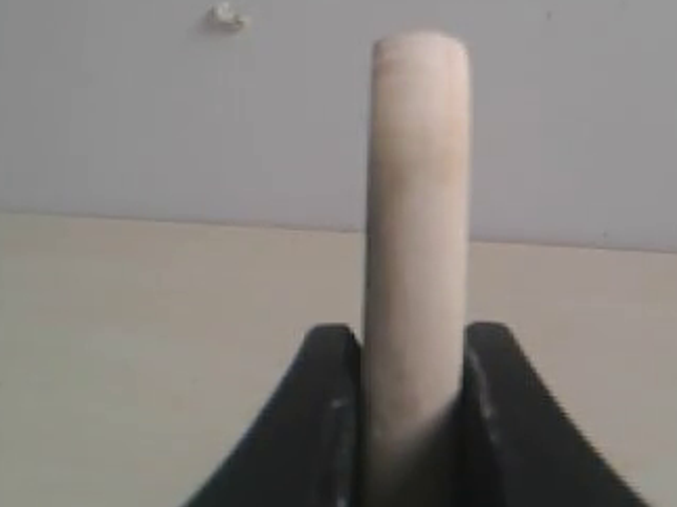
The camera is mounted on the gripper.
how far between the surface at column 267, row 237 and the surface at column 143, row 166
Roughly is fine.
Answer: 9 centimeters
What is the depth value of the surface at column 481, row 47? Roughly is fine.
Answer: 50 centimeters
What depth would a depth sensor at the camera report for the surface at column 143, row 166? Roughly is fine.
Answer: 62 centimeters
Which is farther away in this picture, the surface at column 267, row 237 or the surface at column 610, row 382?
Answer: the surface at column 267, row 237
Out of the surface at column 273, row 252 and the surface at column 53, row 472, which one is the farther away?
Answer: the surface at column 273, row 252
